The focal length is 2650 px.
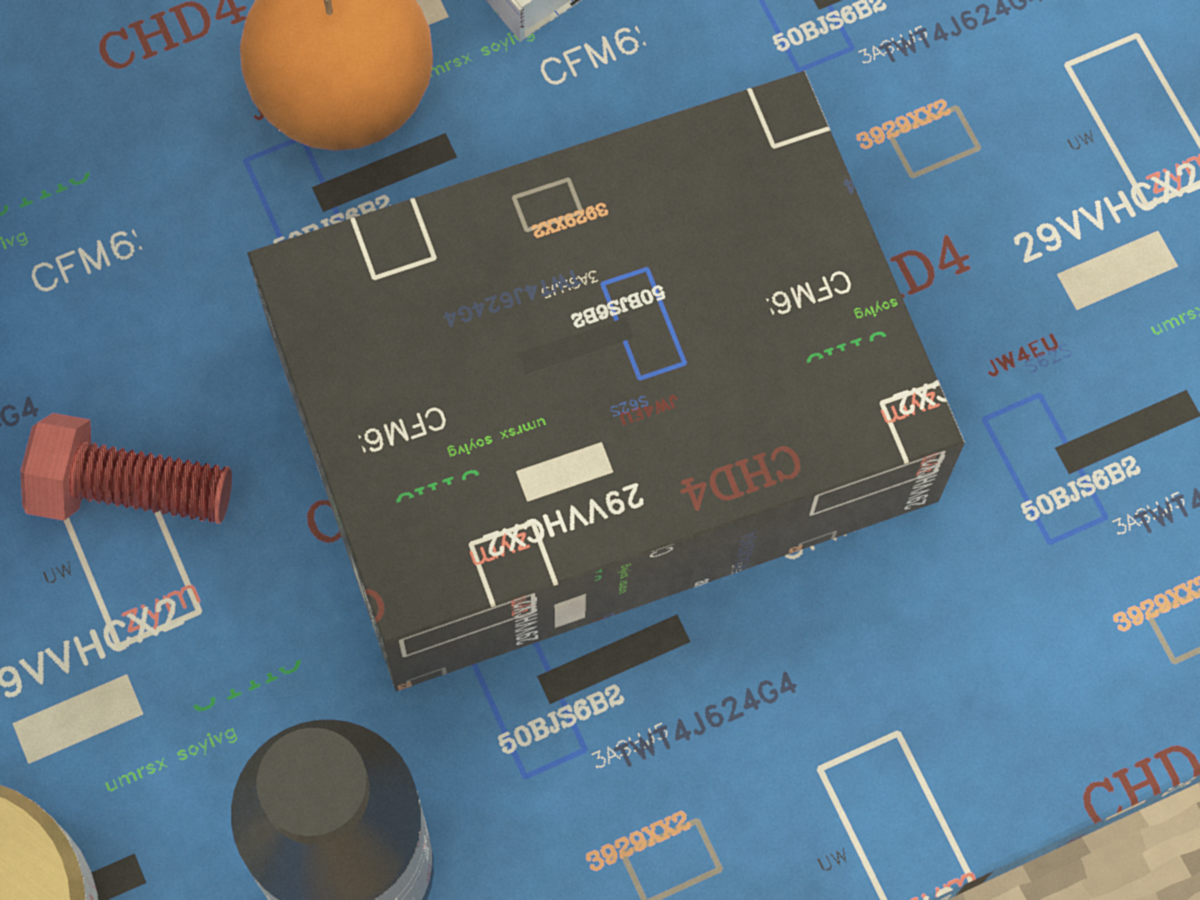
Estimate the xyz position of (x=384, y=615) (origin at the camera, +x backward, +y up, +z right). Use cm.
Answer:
(-81.9, -5.1, -6.7)

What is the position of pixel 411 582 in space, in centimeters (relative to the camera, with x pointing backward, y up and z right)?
(-82.3, -4.1, -5.8)

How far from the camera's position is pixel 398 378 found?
84.4 cm

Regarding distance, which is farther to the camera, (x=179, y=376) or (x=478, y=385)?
(x=179, y=376)

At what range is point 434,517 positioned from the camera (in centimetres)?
83.0

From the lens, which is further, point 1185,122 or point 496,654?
point 1185,122

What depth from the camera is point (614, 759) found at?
0.870 meters

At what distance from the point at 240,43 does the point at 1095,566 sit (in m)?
0.342

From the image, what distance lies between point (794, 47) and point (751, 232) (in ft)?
0.395

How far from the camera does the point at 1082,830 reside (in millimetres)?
871

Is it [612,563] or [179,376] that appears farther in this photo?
[179,376]

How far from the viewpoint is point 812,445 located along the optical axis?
0.839 metres

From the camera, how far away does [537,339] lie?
84.9cm

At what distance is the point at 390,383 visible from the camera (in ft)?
2.768

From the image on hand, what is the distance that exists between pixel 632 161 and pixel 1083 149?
7.00 inches

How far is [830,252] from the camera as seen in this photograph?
0.860 meters

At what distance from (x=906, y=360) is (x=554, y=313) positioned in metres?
0.114
